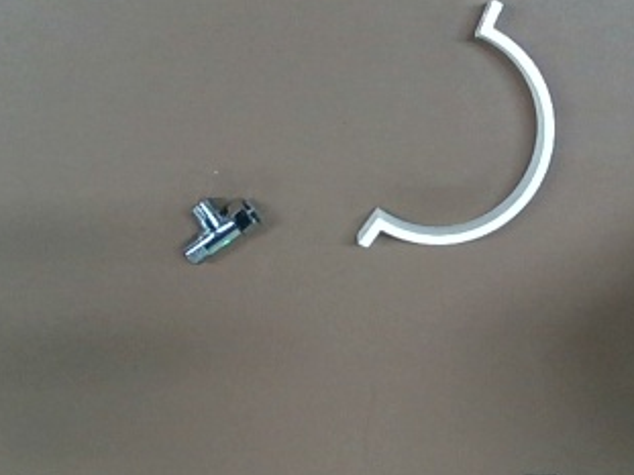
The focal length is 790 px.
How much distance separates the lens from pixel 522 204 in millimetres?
562

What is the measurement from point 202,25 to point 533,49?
0.238 m

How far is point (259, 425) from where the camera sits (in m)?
0.622

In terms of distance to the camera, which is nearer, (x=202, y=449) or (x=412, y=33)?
(x=412, y=33)

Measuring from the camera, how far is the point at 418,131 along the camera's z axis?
1.874 ft

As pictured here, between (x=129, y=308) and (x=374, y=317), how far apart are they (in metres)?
0.185

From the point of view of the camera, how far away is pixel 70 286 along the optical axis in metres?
0.605

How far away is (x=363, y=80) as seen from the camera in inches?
22.27

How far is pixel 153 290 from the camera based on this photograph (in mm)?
603

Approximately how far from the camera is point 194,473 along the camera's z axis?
0.632m

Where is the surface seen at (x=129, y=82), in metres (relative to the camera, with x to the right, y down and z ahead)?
(-0.136, -0.113, 0.573)

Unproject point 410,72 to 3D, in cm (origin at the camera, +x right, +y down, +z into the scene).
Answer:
(6.8, -11.9, 56.3)

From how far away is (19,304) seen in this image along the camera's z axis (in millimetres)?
610

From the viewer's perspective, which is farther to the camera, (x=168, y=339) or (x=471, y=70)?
(x=168, y=339)

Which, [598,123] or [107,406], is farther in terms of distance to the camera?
[107,406]

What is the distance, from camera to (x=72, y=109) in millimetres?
578

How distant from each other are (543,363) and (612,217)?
123mm

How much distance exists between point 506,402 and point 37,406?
0.363 meters

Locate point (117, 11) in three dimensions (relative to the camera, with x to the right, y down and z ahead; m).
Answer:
(-0.143, -0.163, 0.563)

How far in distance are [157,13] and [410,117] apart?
0.196 m

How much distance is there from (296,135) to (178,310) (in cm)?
16.1
